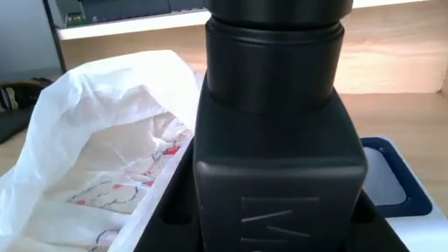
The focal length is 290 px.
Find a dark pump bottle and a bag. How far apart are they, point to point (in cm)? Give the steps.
Dark pump bottle: at (281, 166), depth ~ 5.5 cm
Bag: at (52, 225), depth ~ 30.9 cm
Offset across the image ~ 21.9 cm
Depth offset = 30.9 - 5.5 = 25.4 cm
Straight-line distance = sqrt(offset across the image**2 + depth offset**2) = sqrt(21.9**2 + 25.4**2) = 33.5 cm
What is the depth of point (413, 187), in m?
0.212
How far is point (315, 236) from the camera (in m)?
0.067
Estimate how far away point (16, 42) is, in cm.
54.5
